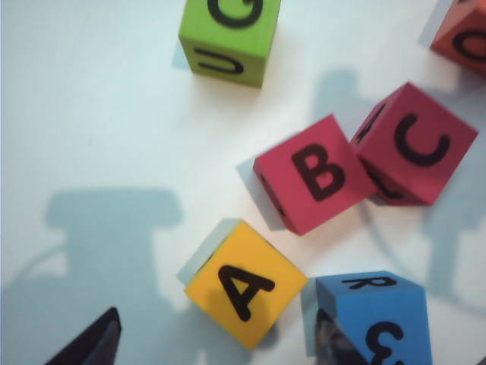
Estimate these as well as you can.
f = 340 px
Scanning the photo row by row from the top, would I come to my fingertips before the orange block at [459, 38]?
No
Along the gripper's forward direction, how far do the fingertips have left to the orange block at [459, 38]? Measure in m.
0.181 metres
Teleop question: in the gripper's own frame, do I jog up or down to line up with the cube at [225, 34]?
Up
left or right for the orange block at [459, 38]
Right
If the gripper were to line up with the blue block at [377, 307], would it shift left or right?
Right
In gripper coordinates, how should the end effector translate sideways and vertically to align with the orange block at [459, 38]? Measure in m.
0.145 metres to the right; 0.053 metres up
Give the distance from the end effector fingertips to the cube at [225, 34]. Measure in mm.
158 millimetres
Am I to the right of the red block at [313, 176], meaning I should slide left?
No
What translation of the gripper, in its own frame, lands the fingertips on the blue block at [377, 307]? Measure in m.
0.078 metres to the right; 0.071 metres down; 0.068 metres forward
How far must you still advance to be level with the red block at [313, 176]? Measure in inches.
4.2 inches
